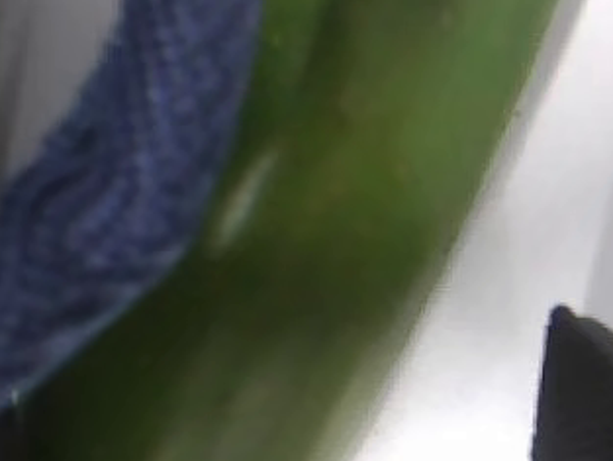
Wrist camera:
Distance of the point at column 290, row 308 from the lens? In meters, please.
That's 0.116 m.
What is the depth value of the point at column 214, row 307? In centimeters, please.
I'd estimate 11.6 cm.
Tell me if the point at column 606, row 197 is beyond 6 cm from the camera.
Yes
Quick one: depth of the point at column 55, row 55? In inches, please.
About 6.5 in.
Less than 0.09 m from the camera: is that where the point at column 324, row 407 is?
No
